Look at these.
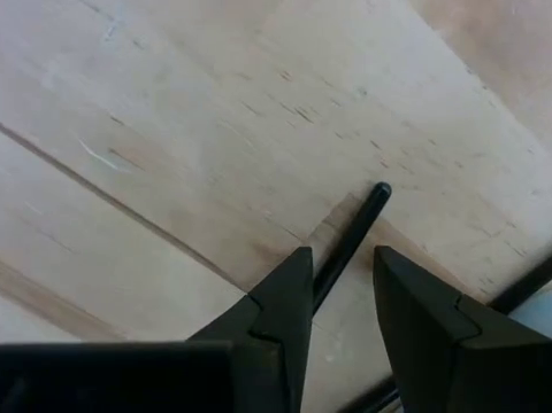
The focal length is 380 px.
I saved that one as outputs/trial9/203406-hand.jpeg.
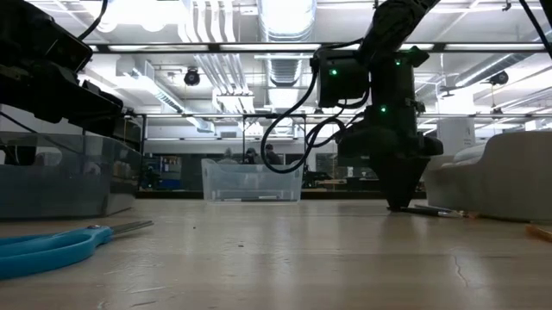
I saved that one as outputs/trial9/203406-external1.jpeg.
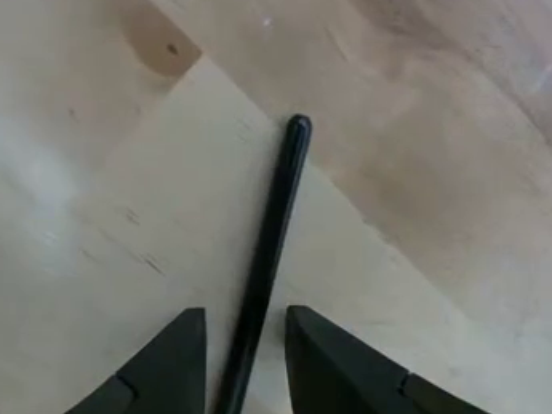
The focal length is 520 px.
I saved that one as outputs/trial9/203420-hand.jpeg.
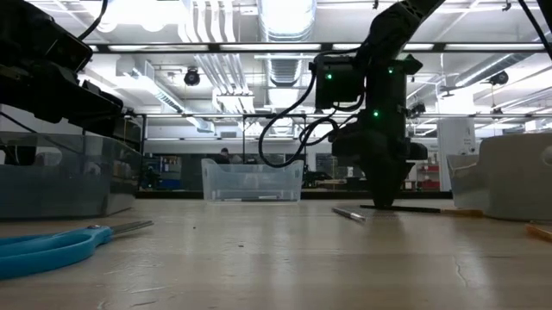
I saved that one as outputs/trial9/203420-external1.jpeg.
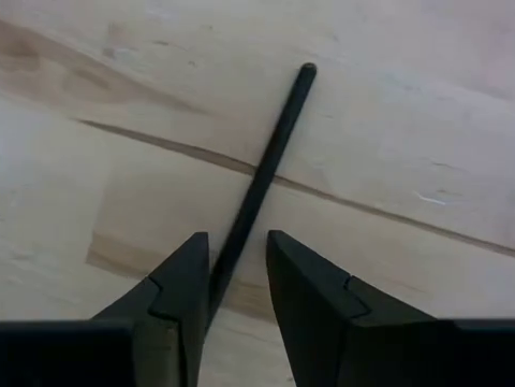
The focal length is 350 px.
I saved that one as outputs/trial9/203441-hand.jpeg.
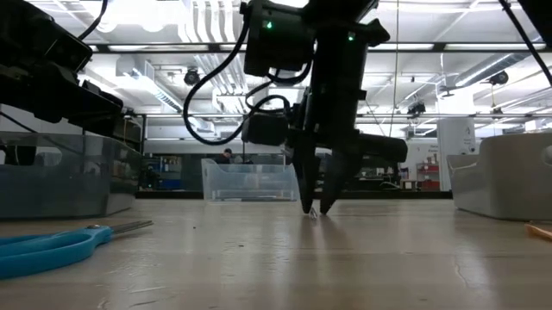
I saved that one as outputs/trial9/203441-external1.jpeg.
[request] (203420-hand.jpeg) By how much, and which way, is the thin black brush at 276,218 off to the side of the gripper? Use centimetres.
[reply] Around 0.3 centimetres to the right.
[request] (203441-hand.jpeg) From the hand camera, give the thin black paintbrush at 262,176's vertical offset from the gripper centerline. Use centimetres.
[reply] A correction of 2.3 centimetres up.
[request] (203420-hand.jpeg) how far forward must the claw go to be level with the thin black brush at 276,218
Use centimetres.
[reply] It's 0.7 centimetres.
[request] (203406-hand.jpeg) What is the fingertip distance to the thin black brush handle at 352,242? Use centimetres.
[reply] Around 0.8 centimetres, I'd say.
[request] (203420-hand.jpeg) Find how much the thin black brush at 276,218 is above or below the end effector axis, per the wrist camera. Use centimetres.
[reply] The thin black brush at 276,218 is 2.5 centimetres up.
